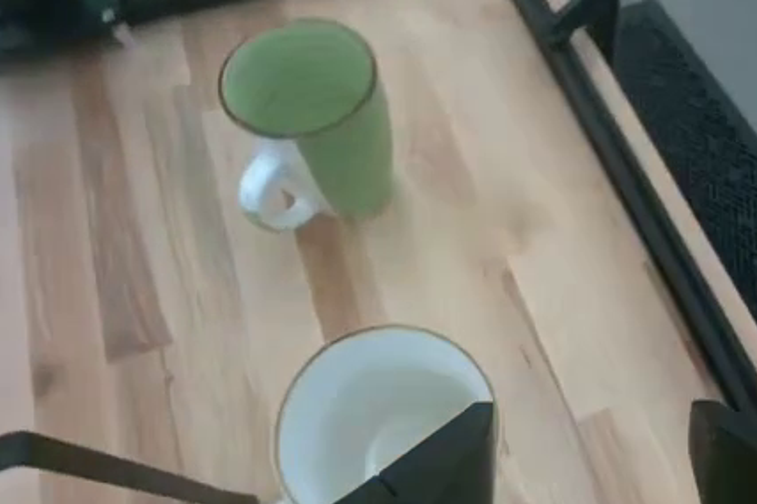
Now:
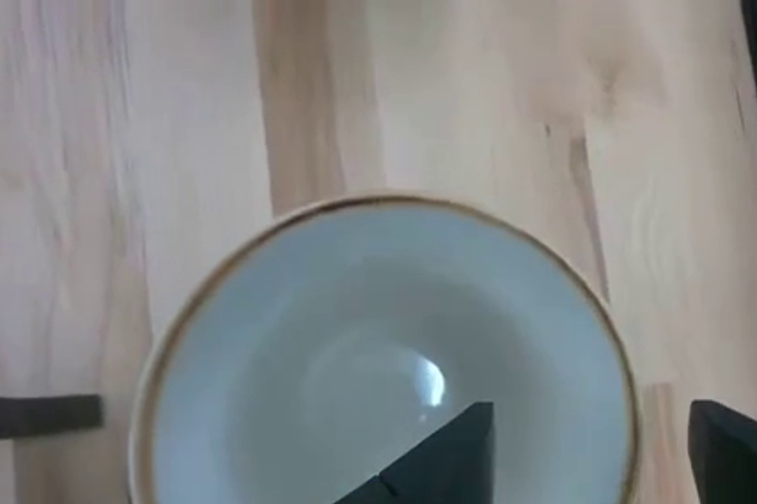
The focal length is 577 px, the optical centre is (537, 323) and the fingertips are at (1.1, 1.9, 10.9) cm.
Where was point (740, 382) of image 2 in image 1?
[656, 396]
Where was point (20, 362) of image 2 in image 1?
[211, 483]
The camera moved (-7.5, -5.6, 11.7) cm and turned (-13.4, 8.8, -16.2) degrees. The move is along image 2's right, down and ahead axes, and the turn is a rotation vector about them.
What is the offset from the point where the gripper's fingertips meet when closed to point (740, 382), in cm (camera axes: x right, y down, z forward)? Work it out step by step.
In image 1: (656, 396)
Lens distortion: small
With the camera's turn undone = (656, 396) rotated by (13.4, -8.8, 16.2) degrees = (560, 279)
Disparity in x = 560 - 740 = -180 px
Pixels from centre = 560 - 537 = 23 px
Depth = (focal length * move right - pixels from centre * move ahead) / disparity = (577 * (-7.5) - 23 * 11.7) / (-180) = (-4327.5 - 269.1) / (-180) = -4596.6 / (-180) = 25.5 cm
Right of the camera = (x - centre x) * depth / focal length = (740 - 537) * 25.5 / 577 = 9.0 cm
Down from the camera = (y - centre y) * depth / focal length = (382 - 323) * 25.5 / 577 = 2.6 cm
Offset = (right, down, depth) - fingertips = (9.0, 2.6, 25.5) - (1.1, 1.9, 10.9) = (7.9, 0.7, 14.6) cm
If I closed now, would that point be between the fingertips? no
